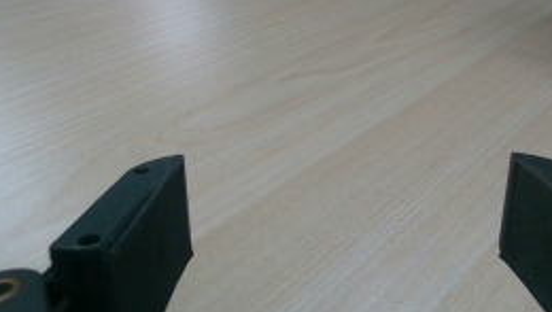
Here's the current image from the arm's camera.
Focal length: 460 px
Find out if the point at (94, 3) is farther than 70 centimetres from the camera no
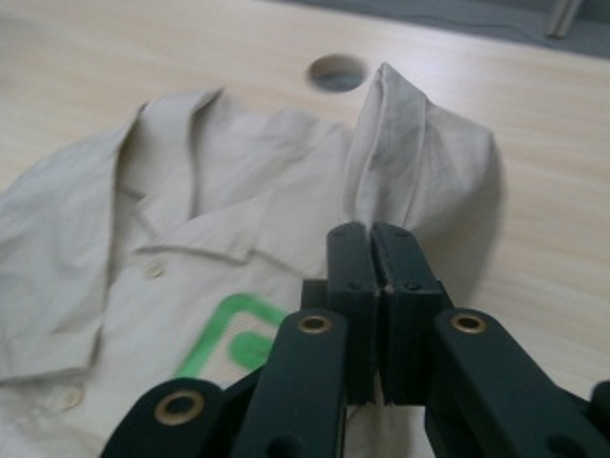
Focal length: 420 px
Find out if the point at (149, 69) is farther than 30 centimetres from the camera yes
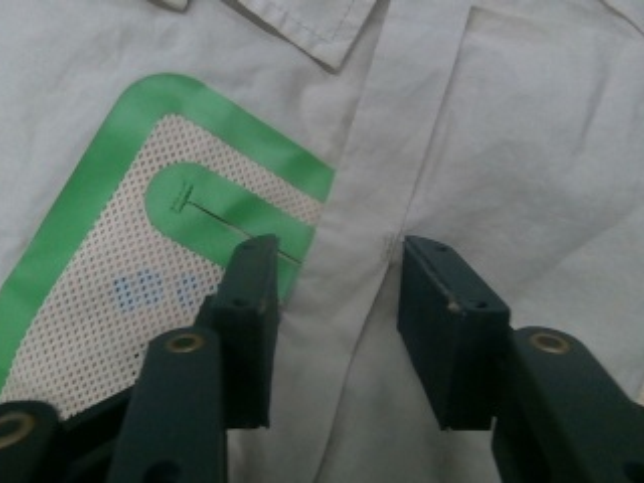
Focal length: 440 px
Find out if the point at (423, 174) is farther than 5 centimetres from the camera yes
